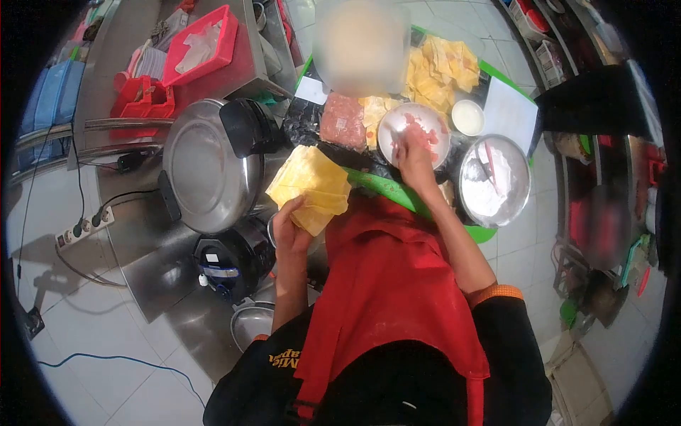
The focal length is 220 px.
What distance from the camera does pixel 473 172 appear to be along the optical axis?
49.2 centimetres

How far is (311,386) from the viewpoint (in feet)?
0.55

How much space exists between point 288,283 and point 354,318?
0.19 m

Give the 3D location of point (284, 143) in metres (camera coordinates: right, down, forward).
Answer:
(-0.148, -0.205, 0.532)

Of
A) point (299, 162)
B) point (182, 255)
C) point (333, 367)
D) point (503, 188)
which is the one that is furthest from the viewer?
point (182, 255)

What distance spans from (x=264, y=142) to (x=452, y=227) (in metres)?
0.42

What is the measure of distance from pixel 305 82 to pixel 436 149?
0.39m

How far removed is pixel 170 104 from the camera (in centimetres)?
53.4

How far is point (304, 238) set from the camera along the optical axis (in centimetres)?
39.1

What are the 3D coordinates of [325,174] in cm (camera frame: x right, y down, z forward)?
(-2.6, -7.8, 35.3)

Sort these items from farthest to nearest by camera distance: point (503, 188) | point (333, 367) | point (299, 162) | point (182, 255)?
point (182, 255) → point (503, 188) → point (299, 162) → point (333, 367)

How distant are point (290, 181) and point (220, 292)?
0.64m

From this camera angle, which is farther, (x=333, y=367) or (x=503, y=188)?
(x=503, y=188)

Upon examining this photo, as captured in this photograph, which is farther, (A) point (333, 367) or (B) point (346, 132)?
(B) point (346, 132)

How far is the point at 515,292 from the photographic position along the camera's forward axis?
0.27 meters

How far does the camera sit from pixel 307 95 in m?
0.51

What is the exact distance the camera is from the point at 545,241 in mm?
1248

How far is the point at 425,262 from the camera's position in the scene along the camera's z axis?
0.36 metres

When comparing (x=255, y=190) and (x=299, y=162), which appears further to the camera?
(x=255, y=190)

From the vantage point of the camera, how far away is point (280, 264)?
39.1 cm

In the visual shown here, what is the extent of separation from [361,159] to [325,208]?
236 millimetres

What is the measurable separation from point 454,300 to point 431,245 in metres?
0.16

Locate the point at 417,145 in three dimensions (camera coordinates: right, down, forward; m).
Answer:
(0.150, -0.151, 0.395)
